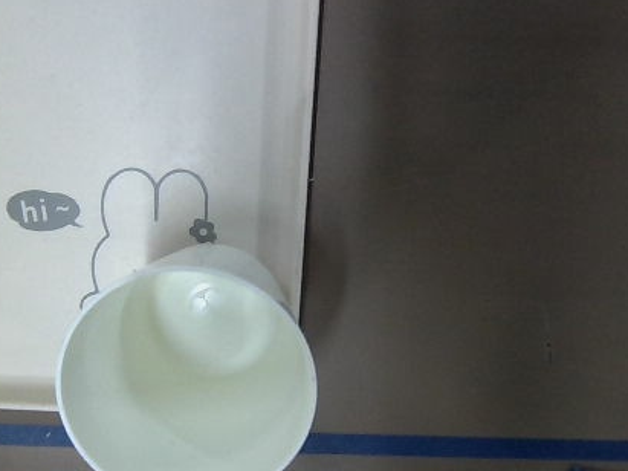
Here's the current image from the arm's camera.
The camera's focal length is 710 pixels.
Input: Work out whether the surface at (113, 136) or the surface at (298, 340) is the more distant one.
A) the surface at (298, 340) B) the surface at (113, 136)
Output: B
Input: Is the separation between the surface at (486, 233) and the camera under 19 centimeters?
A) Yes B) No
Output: B
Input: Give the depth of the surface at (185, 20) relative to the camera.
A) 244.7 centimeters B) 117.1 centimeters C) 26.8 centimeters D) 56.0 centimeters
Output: C
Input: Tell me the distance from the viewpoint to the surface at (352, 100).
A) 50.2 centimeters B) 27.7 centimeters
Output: B
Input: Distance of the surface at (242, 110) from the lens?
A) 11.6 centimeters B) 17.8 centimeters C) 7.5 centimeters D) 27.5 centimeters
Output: D
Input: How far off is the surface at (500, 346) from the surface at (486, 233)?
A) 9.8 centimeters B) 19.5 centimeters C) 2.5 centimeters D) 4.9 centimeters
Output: D
